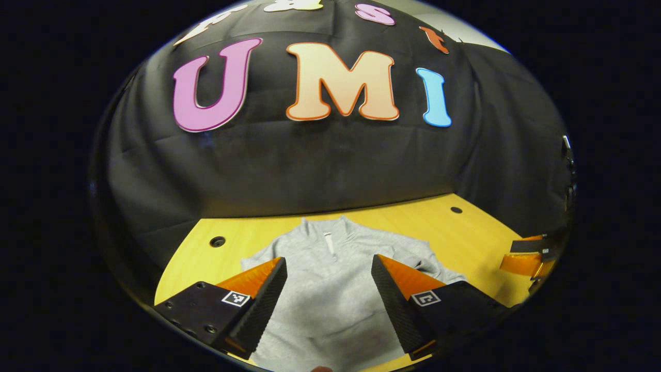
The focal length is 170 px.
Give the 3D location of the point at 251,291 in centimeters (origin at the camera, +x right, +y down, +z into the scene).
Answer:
(-4.9, 7.2, 7.5)

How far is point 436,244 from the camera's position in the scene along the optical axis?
37.9 cm

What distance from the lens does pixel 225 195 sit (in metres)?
0.453

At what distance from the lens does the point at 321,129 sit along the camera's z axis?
429 millimetres

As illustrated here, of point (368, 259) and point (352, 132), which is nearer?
point (368, 259)

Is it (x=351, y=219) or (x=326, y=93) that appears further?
(x=351, y=219)

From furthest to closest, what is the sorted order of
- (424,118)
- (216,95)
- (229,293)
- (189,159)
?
(424,118)
(189,159)
(216,95)
(229,293)

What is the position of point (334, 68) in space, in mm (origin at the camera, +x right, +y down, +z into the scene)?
(13, -389, 352)

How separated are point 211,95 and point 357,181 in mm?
539

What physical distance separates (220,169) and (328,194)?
0.350 metres

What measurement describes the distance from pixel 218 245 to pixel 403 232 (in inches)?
21.03

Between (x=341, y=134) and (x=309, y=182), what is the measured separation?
0.610ft

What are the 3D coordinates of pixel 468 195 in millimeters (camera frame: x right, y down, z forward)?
(721, 37, 640)

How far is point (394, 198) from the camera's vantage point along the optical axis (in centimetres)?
57.2

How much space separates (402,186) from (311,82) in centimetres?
48.4

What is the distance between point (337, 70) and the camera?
0.357 metres

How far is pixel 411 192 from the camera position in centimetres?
58.1

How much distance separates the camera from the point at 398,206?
595mm

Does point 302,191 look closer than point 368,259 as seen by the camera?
No

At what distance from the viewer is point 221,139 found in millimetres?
377

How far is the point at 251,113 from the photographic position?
36.4 centimetres

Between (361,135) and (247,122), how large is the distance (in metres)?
0.327

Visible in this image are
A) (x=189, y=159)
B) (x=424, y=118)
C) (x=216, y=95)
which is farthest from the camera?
(x=424, y=118)
